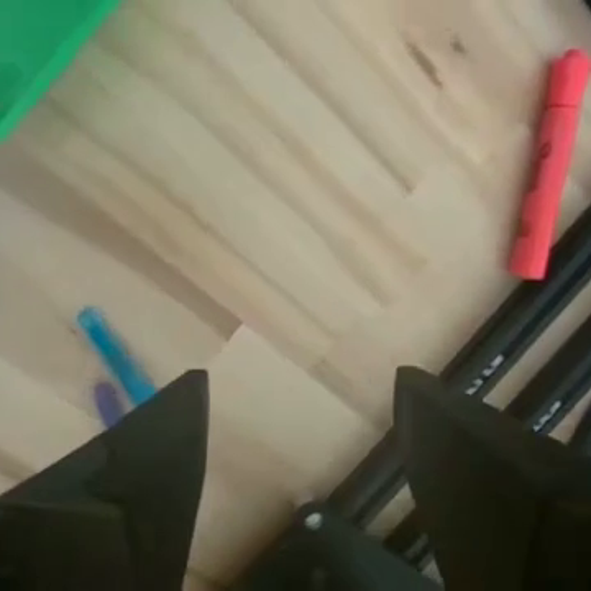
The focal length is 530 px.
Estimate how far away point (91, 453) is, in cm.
6.8
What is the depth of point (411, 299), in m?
0.31
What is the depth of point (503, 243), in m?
0.31
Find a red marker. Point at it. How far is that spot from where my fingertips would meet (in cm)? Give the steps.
Where the fingertips would meet: pixel (305, 389), depth: about 10.9 cm
Red marker: pixel (545, 163), depth: about 29.1 cm
Ahead = object depth - fingertip depth = 29.1 - 10.9 = 18.2 cm
Right of the fingertips: about 15.1 cm
Down from the fingertips: about -9.3 cm
Straight-line distance = sqrt(ahead^2 + right^2 + down^2) = sqrt(18.2^2 + 15.1^2 + (-9.3)^2) = 25.4 cm
